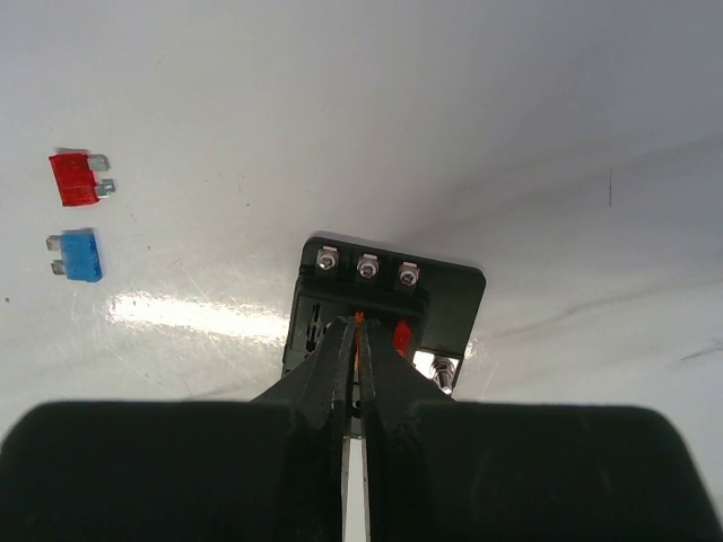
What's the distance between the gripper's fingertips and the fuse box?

46 millimetres

